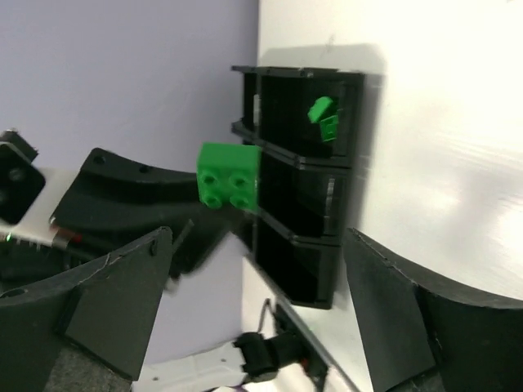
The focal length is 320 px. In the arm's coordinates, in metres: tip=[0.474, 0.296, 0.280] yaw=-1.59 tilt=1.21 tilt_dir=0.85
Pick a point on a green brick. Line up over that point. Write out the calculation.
Green brick: at (227, 167)
Where the gripper would land: right of the image
Offset right in the image ≈ -0.028 m
Offset up in the image ≈ 0.027 m
Image right, in the arm's axes = (cos(yaw), sin(yaw)) = (cos(-1.59), sin(-1.59)) = (-0.019, -1.000)
Image up, in the arm's axes = (-sin(yaw), cos(yaw)) = (1.000, -0.019)
Move = offset right · image right + offset up · image up = -0.028 · (-0.019, -1.000) + 0.027 · (1.000, -0.019) = (0.028, 0.027) m
Target = tip + move = (0.474, 0.296) + (0.028, 0.027) = (0.502, 0.323) m
Distance to move = √(0.028² + 0.027²) = 0.039 m
Already lined up (within 0.02 m)? 0.039 ≥ 0.02, so no
